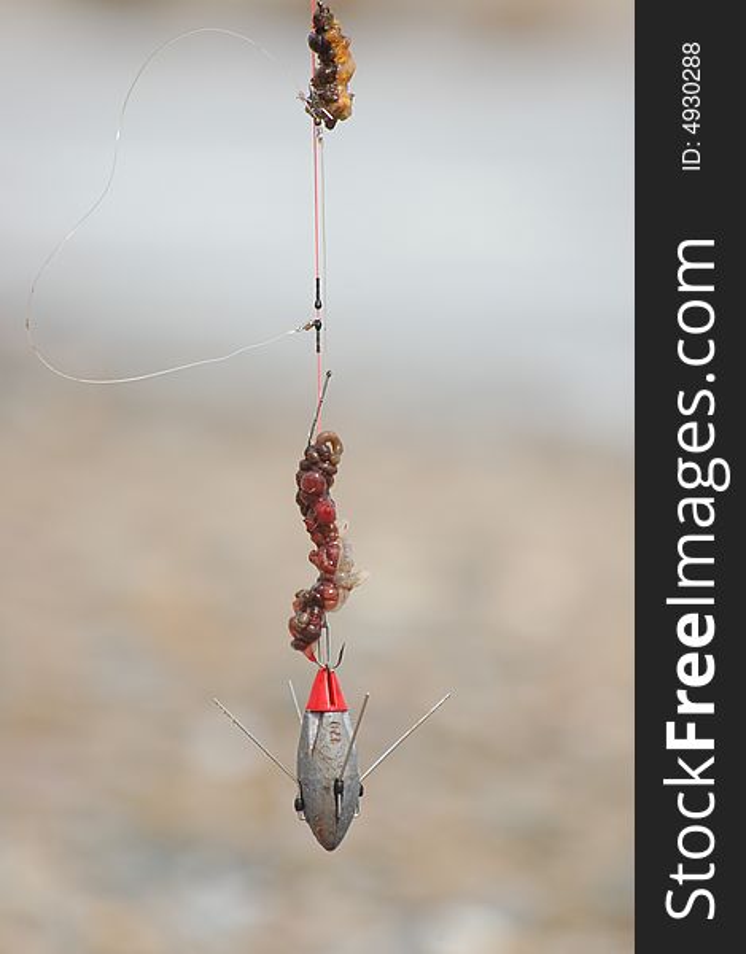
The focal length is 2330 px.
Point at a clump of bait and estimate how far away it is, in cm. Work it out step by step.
Position in the image: (323, 542)
Endpoints: (306, 651), (325, 431)
Apparent span = √((325 − 306)² + (651 − 431)²) = 221 px
True span ≈ 8.3 cm
Distance from the camera = focal length × true span / apparent span = 2330 × 8.3 / 221 = 87.5 cm
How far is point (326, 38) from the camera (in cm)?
85.2
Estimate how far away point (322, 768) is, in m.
0.869
